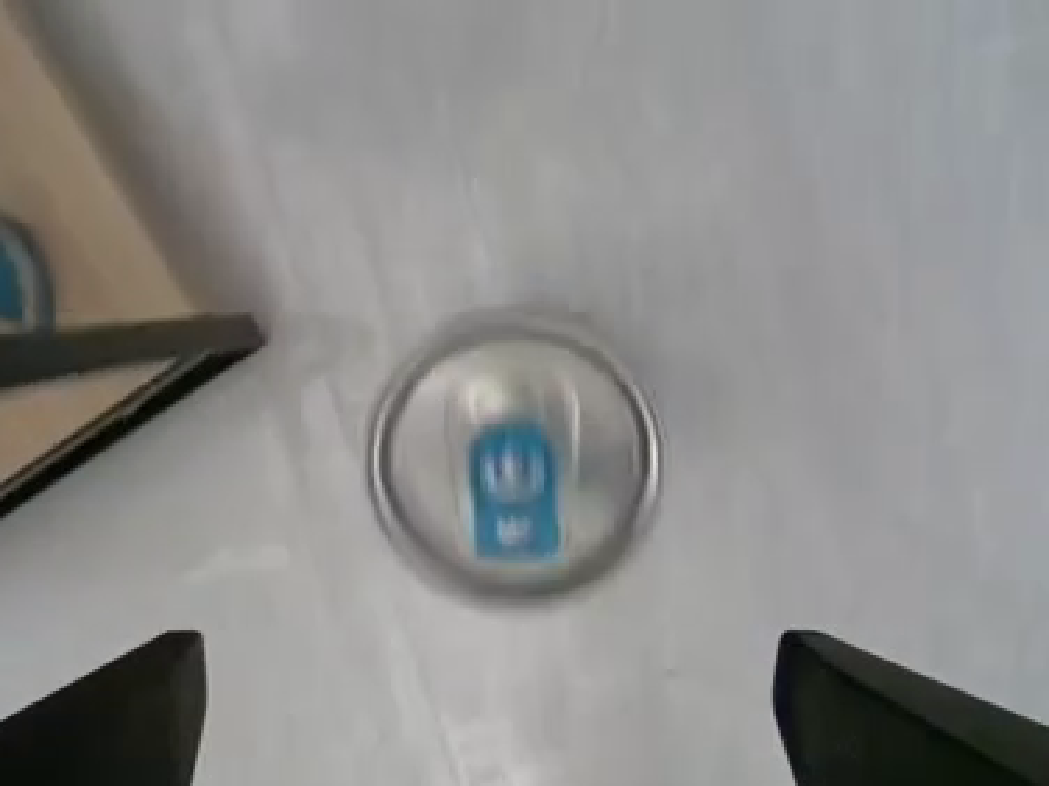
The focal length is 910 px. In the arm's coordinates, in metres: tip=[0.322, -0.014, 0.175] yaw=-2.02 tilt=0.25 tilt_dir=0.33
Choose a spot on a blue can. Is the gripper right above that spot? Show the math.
Blue can: at (514, 478)
Spot straight below the gripper: (535, 473)
Offset right in the picture ≈ -0.007 m
Offset up in the picture ≈ -0.001 m
Picture right, in the arm's axes = (cos(yaw), sin(yaw)) = (cos(-2.02), sin(-2.02)) = (-0.434, -0.901)
Picture up, in the arm's axes = (-sin(yaw), cos(yaw)) = (0.901, -0.434)
Move = offset right × picture right + offset up × picture up = -0.007 × (-0.434, -0.901) + (-0.001) × (0.901, -0.434) = (0.002, 0.007) m
New position = tip + move = (0.322, -0.014) + (0.002, 0.007) = (0.324, -0.007) m
Length of the move = √(0.002² + 0.007²) = 0.007 m
Lined up (within 0.02 m)? 0.007 < 0.02, so yes
